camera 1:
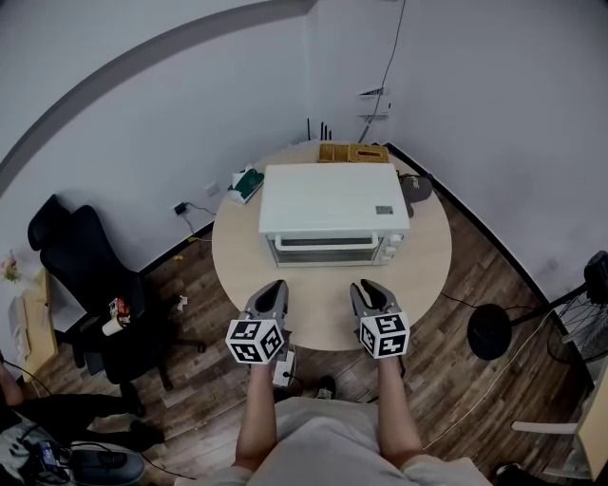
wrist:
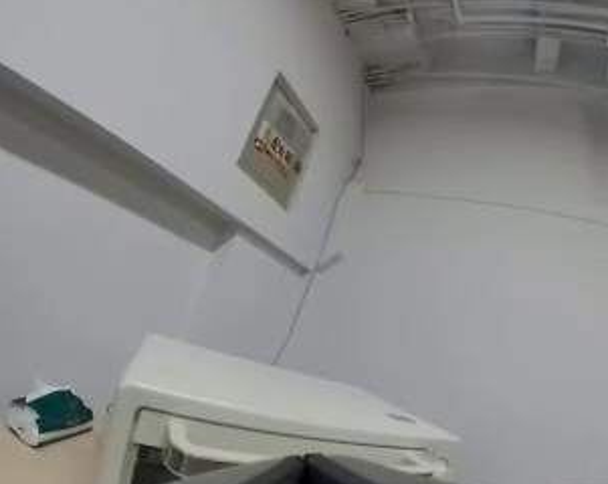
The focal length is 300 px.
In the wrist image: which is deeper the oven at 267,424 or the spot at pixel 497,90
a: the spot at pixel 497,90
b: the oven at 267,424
a
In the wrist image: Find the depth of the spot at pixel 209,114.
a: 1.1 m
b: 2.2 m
a
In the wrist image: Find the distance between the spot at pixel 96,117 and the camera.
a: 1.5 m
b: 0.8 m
b
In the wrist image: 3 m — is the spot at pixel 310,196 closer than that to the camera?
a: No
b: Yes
b
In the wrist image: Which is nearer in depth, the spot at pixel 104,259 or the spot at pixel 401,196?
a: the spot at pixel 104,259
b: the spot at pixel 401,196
a
